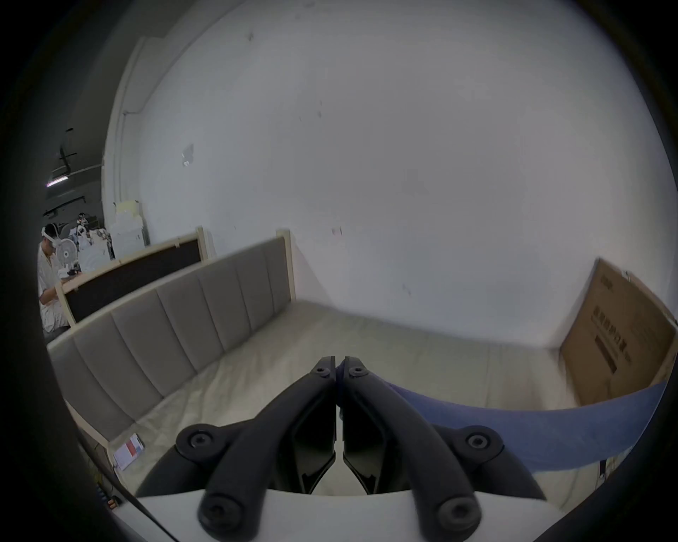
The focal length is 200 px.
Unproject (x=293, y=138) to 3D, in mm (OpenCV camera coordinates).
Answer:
(-217, -627, 790)

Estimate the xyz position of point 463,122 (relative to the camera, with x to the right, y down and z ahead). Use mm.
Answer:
(442, -532, 487)

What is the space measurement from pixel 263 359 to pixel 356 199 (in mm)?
719

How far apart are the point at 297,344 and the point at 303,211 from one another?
593 millimetres

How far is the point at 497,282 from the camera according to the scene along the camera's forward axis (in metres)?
0.633

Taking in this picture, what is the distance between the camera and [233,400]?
47.5cm

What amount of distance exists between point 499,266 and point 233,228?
56.72 inches

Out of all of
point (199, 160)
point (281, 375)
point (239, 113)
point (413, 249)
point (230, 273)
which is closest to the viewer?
point (281, 375)

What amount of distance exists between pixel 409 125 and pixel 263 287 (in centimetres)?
89.0

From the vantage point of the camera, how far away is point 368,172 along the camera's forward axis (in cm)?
72.0

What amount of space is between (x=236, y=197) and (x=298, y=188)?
1.578 ft

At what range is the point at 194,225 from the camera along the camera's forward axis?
1.389 m

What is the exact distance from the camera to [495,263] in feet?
2.022

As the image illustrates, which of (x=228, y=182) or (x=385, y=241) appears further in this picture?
(x=228, y=182)

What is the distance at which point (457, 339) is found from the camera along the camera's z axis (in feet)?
2.404

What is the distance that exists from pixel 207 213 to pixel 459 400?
178.7cm

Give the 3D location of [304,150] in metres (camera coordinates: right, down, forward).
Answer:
(-0.158, -0.552, 0.791)

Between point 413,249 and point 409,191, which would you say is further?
point 413,249

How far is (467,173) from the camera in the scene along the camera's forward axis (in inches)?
22.05

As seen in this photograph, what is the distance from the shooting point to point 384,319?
2.966 feet

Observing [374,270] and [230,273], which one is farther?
[374,270]

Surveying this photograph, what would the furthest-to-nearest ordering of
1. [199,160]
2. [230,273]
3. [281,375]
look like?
1. [199,160]
2. [230,273]
3. [281,375]

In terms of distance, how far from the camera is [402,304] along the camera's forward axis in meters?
0.851
